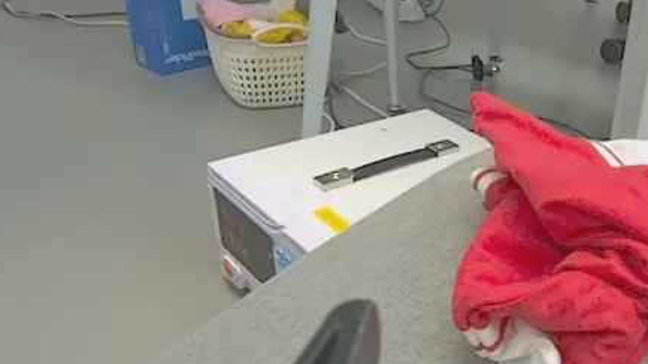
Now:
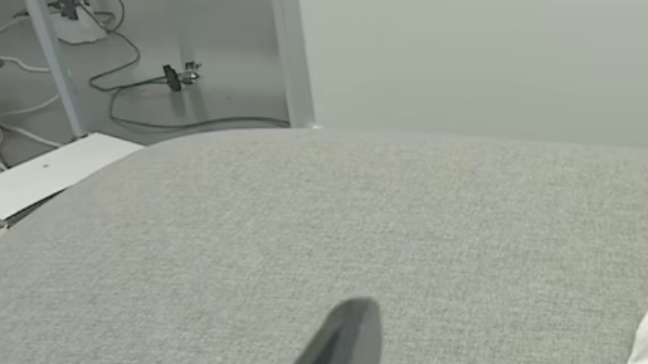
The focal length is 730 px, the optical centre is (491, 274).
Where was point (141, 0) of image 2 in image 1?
out of view
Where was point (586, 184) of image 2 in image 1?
out of view
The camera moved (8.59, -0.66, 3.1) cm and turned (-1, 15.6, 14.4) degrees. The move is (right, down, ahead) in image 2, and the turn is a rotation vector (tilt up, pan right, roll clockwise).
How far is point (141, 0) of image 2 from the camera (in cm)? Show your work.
In image 1: out of view, so can't triangulate
Estimated depth ~ 200.3 cm
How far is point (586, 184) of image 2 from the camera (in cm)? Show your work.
In image 1: out of view, so can't triangulate
Estimated depth ~ 40.7 cm
